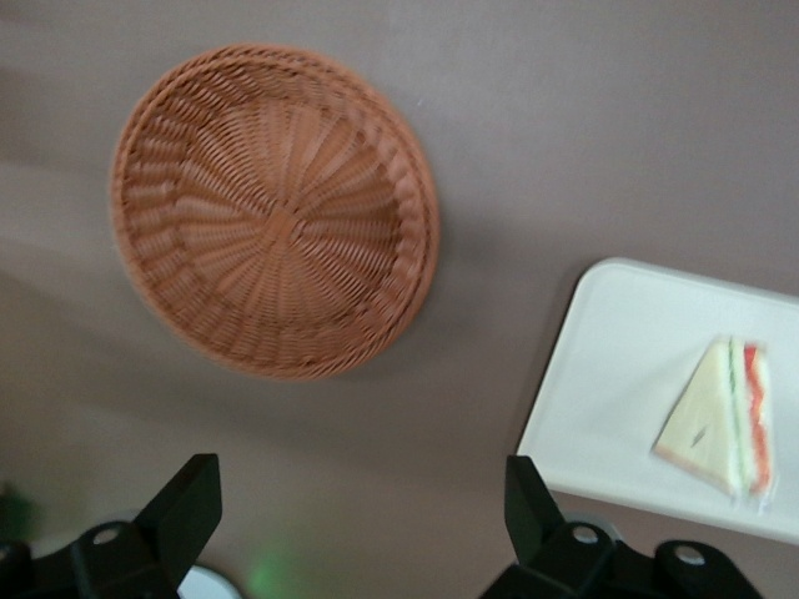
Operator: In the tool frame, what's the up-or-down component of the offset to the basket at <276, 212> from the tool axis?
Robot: 9.0 cm up
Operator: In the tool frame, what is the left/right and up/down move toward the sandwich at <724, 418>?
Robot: 31.1 cm right, 9.8 cm down
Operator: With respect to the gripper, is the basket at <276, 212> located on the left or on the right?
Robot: left
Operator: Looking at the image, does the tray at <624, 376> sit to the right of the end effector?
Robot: yes
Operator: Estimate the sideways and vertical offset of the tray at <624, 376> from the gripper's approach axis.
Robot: 24.5 cm right, 7.7 cm down
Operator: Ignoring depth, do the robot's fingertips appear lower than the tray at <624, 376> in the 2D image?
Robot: yes
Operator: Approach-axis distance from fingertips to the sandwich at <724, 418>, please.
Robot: approx. 26.7 cm
